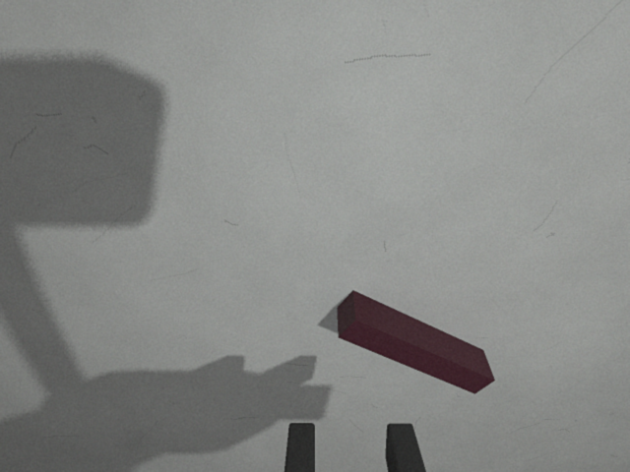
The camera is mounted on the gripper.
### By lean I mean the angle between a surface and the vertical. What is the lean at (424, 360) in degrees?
90

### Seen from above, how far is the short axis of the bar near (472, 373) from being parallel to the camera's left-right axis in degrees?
60

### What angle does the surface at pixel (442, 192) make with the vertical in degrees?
90

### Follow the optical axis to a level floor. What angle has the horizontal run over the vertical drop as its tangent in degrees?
37

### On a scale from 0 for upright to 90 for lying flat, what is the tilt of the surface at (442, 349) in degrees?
0

